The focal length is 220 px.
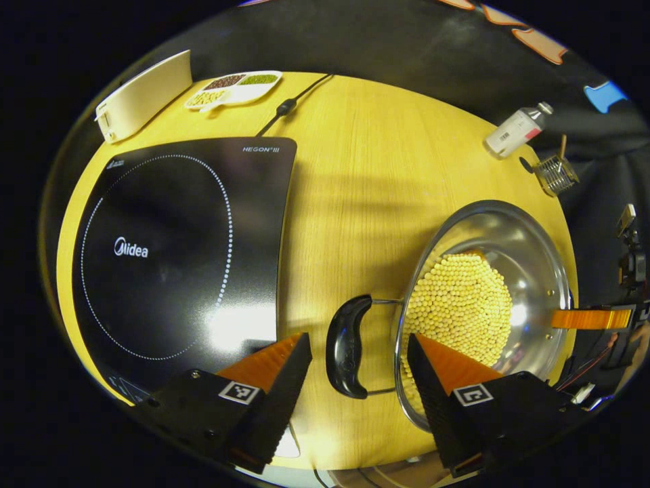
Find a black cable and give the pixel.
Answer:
(286,105)

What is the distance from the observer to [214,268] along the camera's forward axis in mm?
141

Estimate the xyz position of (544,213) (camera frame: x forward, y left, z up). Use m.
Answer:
(0.265, -0.437, 0.076)

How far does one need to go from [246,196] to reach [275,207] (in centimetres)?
2.5

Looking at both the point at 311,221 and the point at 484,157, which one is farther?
the point at 484,157

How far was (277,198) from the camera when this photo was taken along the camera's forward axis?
0.163 m

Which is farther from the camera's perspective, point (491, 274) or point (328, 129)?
point (328, 129)

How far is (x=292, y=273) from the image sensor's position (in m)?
0.188

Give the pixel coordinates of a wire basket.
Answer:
(557, 173)

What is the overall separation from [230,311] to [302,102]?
31.9cm

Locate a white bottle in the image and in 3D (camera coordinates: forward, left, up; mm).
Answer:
(516,129), at (200, -304, 227)

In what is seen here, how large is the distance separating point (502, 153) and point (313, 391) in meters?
0.496

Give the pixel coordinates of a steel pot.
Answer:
[530,271]

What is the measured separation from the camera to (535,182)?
291mm

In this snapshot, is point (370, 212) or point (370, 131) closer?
point (370, 212)

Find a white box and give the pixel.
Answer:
(144, 95)

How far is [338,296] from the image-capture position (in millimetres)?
186

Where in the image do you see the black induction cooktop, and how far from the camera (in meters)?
(178,251), 0.140 meters

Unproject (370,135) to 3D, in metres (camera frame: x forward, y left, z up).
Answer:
(0.252, -0.055, 0.166)

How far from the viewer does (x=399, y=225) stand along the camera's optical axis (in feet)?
0.703

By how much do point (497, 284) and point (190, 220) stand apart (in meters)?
0.318

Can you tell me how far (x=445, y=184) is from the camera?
241 millimetres

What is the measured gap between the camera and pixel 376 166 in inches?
9.26
